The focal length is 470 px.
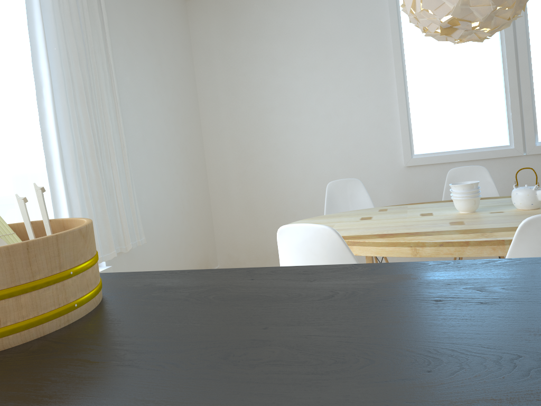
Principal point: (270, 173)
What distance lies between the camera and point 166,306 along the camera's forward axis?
0.73 metres

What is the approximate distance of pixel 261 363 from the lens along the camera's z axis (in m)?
0.50

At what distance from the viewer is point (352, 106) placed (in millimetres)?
4171

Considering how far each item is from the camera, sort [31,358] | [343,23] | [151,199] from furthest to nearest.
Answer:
[343,23] > [151,199] > [31,358]

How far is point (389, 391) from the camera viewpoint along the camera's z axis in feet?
1.37

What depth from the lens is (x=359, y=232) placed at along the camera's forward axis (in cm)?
227

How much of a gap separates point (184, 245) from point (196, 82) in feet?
5.26

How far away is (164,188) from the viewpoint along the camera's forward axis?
382 cm

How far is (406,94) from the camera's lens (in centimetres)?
400

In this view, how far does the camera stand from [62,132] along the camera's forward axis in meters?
2.69

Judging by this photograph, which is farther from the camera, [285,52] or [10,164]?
[285,52]

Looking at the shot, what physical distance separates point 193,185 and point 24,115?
188cm

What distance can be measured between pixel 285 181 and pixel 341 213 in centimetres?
152

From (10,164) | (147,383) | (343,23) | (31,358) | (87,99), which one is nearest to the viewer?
(147,383)

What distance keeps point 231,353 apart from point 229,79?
13.5ft

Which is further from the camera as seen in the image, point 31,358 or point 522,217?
point 522,217

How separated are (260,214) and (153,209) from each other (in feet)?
3.92

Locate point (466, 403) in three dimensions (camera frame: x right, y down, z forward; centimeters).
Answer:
(16, 19, 39)

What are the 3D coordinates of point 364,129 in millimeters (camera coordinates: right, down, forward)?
(834, -393, 4161)

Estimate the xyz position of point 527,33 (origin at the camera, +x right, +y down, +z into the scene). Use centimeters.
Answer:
(203, -111, 370)

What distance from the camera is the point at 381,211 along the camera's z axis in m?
2.86

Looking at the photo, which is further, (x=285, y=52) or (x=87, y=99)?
(x=285, y=52)

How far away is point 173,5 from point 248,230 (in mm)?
2213
